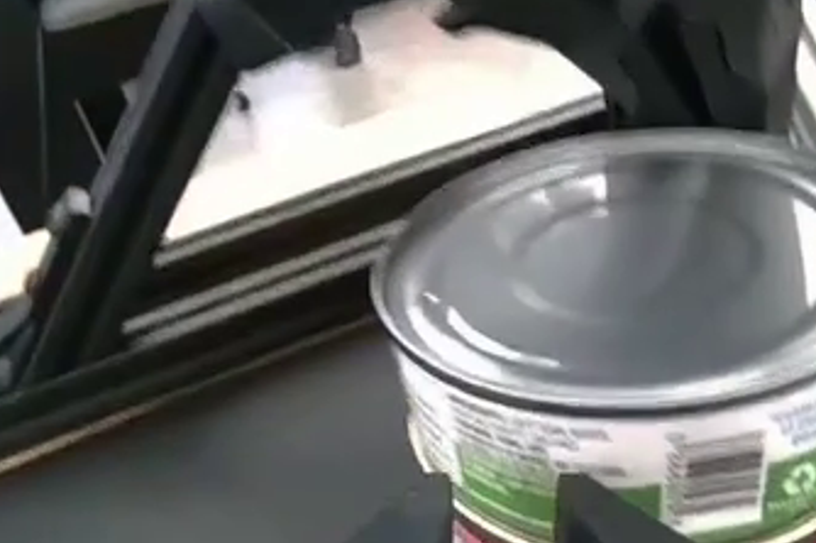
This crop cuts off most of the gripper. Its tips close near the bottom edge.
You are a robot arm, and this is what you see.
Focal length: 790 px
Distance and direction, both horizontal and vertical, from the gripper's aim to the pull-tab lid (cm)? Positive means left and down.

(-2.1, -3.1)

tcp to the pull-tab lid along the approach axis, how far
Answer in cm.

1.6

